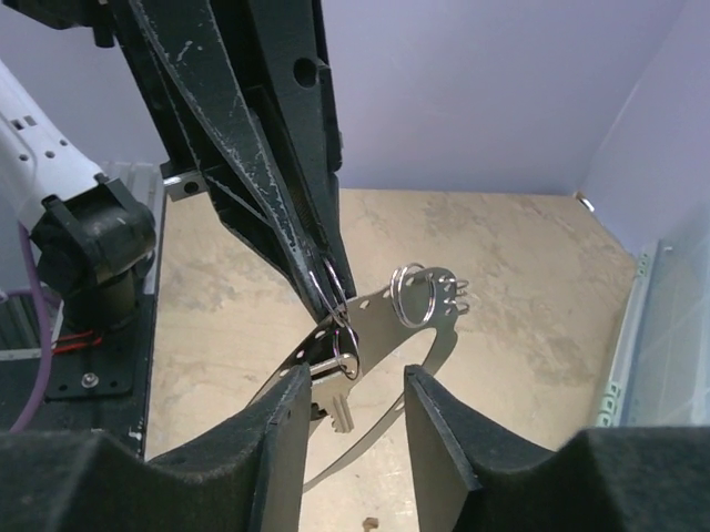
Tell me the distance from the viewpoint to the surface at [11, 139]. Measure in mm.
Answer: 375 mm.
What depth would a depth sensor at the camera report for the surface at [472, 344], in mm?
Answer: 561 mm.
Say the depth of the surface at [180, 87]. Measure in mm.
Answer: 150 mm.
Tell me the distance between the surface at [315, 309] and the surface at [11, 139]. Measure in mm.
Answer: 351 mm.
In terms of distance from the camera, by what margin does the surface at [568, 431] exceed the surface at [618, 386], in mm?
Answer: 95 mm.
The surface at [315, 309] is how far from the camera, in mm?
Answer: 160 mm.
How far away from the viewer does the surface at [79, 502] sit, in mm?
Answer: 32 mm.
